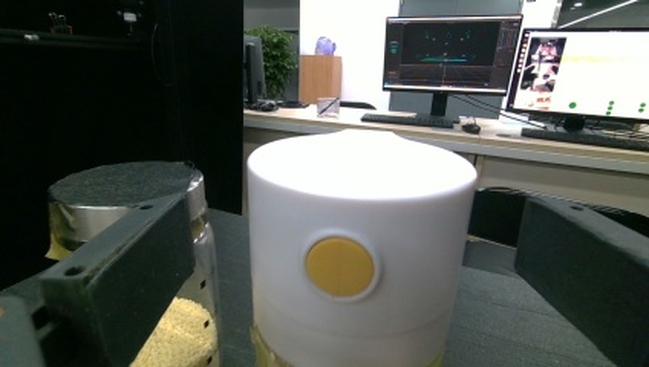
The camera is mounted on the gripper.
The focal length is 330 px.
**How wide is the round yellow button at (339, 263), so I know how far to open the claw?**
The physical width of the round yellow button at (339, 263) comes out to 14 mm.

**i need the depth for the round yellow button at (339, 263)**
The round yellow button at (339, 263) is at a depth of 66 mm.

